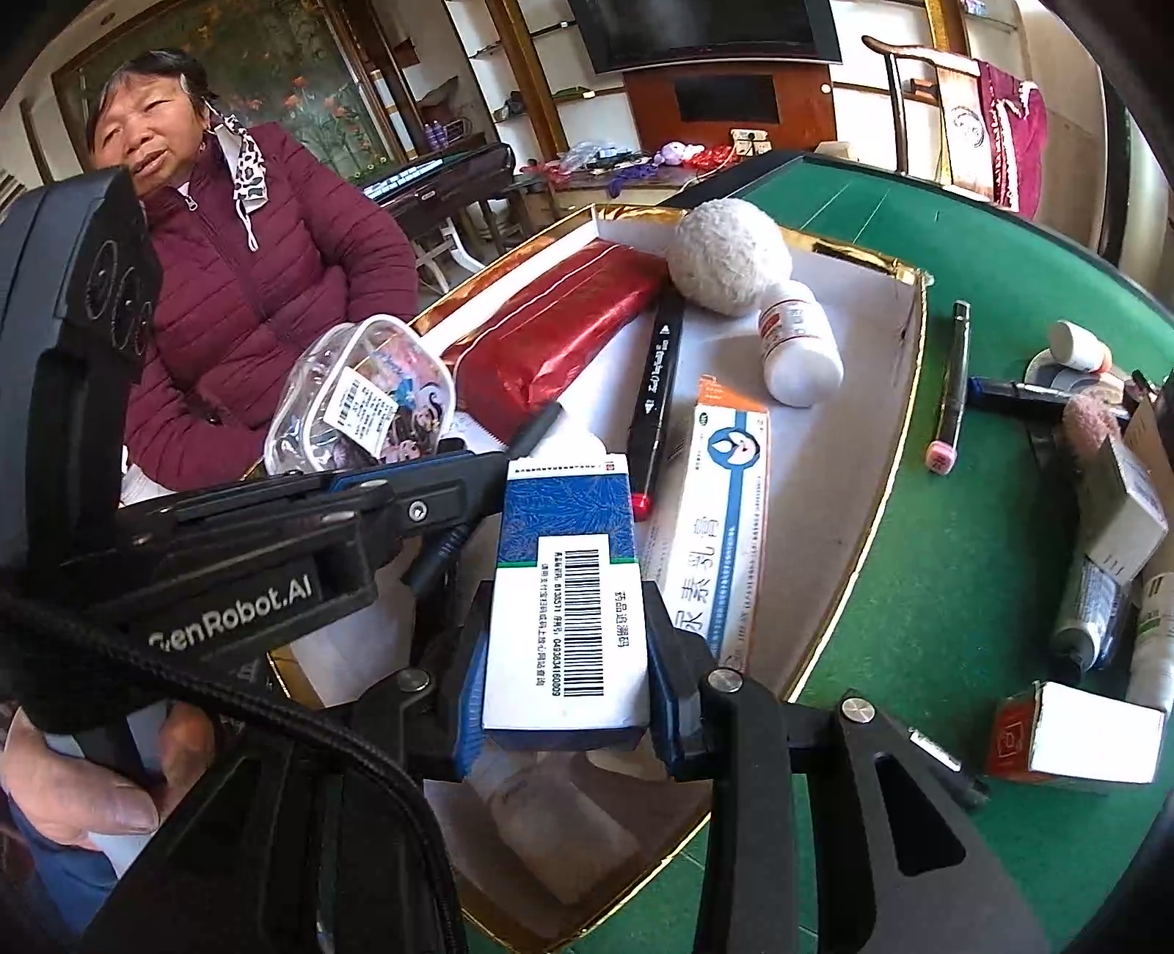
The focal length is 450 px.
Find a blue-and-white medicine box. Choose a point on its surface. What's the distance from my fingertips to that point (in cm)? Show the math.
Where the fingertips would meet: pixel (567, 607), depth ≈ 12.9 cm
Blue-and-white medicine box: pixel (566, 588), depth ≈ 9.7 cm
Ahead = object depth - fingertip depth = 9.7 - 12.9 = -3.2 cm
Right of the fingertips ≈ -0.1 cm
Down from the fingertips ≈ -1.4 cm
Total distance = sqrt(ahead^2 + right^2 + down^2) = sqrt((-3.2)^2 + (-0.1)^2 + (-1.4)^2) = 3.5 cm
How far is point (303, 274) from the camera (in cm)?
45.1
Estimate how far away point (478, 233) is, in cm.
214.3
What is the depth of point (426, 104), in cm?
208.1
